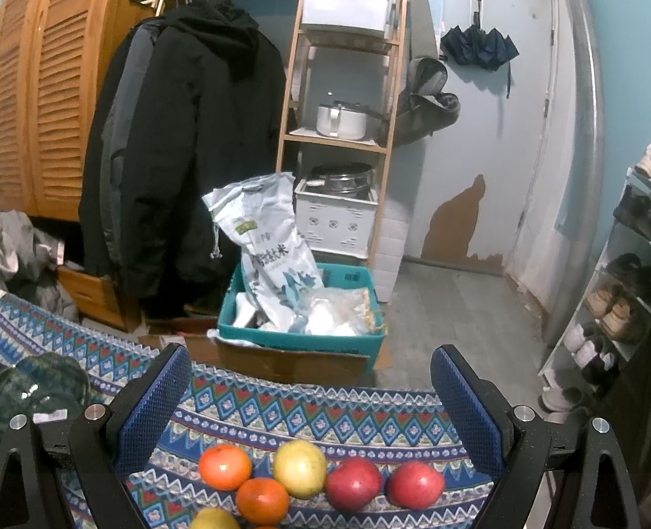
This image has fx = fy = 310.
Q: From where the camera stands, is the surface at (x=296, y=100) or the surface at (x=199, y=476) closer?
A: surface at (x=199, y=476)
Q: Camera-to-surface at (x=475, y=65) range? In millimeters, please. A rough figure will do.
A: 1181
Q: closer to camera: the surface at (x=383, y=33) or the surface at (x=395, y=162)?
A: surface at (x=383, y=33)
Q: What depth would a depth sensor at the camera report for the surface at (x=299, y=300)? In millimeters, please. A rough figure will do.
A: 682
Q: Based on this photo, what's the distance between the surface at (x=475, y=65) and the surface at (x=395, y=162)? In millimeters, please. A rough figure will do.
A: 803
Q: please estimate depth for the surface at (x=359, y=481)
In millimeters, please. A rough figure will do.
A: 294
